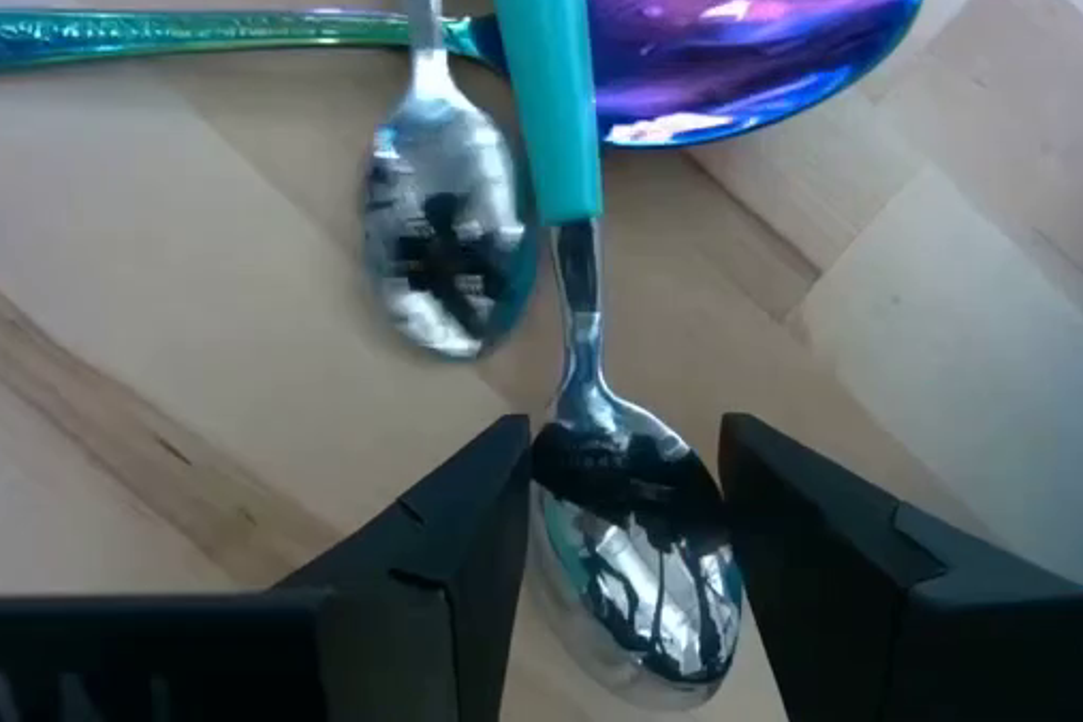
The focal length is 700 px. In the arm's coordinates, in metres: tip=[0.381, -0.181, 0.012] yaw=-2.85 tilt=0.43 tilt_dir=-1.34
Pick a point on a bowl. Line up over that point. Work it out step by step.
Bowl: at (601, 477)
Spot straight below the gripper: (645, 454)
Offset right in the picture: about -0.007 m
Offset up in the picture: about -0.003 m
Picture right, in the arm's axes = (cos(yaw), sin(yaw)) = (cos(-2.85), sin(-2.85)) = (-0.958, -0.287)
Picture up, in the arm's axes = (-sin(yaw), cos(yaw)) = (0.287, -0.958)
Move = offset right * picture right + offset up * picture up = -0.007 * (-0.958, -0.287) + (-0.003) * (0.287, -0.958) = (0.006, 0.005) m
Goal = tip + move = (0.381, -0.181) + (0.006, 0.005) = (0.387, -0.176) m
Length of the move = sqrt(0.006^2 + 0.005^2) = 0.008 m
Lined up to begin with (within 0.02 m)? 0.008 < 0.02, so yes
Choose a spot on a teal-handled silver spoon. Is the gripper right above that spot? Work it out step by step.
Teal-handled silver spoon: at (631, 552)
Spot straight below the gripper: (645, 454)
Offset right in the picture: about -0.002 m
Offset up in the picture: about -0.015 m
Picture right, in the arm's axes = (cos(yaw), sin(yaw)) = (cos(-2.85), sin(-2.85)) = (-0.958, -0.287)
Picture up, in the arm's axes = (-sin(yaw), cos(yaw)) = (0.287, -0.958)
Move = offset right * picture right + offset up * picture up = -0.002 * (-0.958, -0.287) + (-0.015) * (0.287, -0.958) = (-0.002, 0.015) m
Goal = tip + move = (0.381, -0.181) + (-0.002, 0.015) = (0.379, -0.166) m
Length of the move = sqrt((-0.002)^2 + 0.015^2) = 0.015 m
Lined up (within 0.02 m)? 0.015 < 0.02, so yes
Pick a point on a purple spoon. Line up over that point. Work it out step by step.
Purple spoon: at (752, 39)
Spot straight below the gripper: (645, 454)
Offset right in the picture: about 0.015 m
Offset up in the picture: about 0.063 m
Picture right, in the arm's axes = (cos(yaw), sin(yaw)) = (cos(-2.85), sin(-2.85)) = (-0.958, -0.287)
Picture up, in the arm's axes = (-sin(yaw), cos(yaw)) = (0.287, -0.958)
Move = offset right * picture right + offset up * picture up = 0.015 * (-0.958, -0.287) + 0.063 * (0.287, -0.958) = (0.004, -0.065) m
Goal = tip + move = (0.381, -0.181) + (0.004, -0.065) = (0.385, -0.246) m
Length of the move = sqrt(0.004^2 + (-0.065)^2) = 0.065 m
Lined up to begin with (within 0.02 m)? 0.065 >= 0.02, so no
